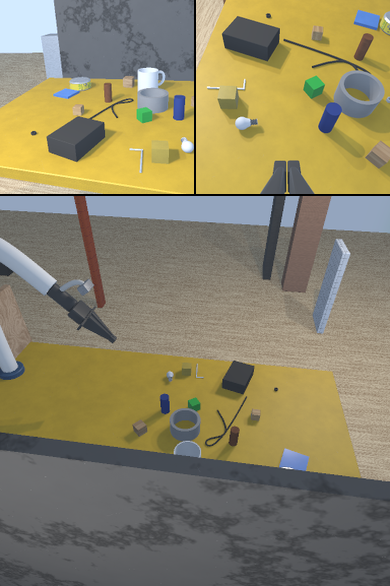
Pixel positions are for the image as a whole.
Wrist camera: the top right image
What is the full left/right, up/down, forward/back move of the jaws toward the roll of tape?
The move is 0.176 m to the right, 0.044 m up and 0.328 m forward.
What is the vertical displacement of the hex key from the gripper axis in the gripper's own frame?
You need 0.039 m up.
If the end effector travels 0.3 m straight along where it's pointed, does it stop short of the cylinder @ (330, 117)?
no
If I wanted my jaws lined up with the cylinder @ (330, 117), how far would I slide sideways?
0.078 m to the right or so.
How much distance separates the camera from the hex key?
0.450 m from the camera.
